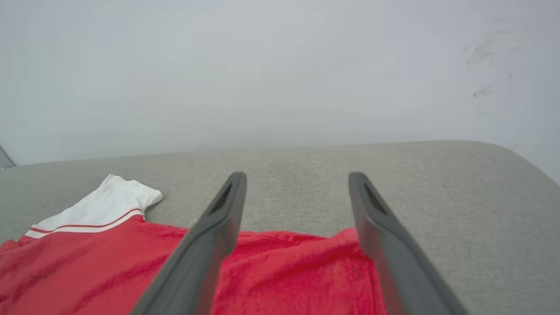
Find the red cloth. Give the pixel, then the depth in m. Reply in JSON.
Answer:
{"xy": [284, 289], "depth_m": 0.227}

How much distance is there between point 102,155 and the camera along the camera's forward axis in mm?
798

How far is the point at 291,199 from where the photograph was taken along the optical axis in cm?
33.5

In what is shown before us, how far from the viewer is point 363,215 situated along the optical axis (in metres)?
0.087

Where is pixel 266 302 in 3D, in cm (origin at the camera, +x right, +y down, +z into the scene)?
(-1.2, 12.6, 22.0)

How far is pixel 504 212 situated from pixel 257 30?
0.519m

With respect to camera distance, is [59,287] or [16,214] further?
[16,214]

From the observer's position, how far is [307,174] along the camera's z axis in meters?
0.384

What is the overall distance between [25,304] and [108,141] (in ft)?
1.959

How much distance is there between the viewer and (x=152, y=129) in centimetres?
71.5

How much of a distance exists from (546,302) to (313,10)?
54.2cm

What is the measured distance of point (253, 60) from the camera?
578mm

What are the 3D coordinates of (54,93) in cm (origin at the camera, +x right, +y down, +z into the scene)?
(-60.1, -17.0, 70.5)

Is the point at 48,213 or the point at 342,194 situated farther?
the point at 48,213

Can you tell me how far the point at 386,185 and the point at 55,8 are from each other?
779 millimetres

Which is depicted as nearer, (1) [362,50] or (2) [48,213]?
(2) [48,213]

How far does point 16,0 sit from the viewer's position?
58.4 centimetres

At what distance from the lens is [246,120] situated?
25.83 inches
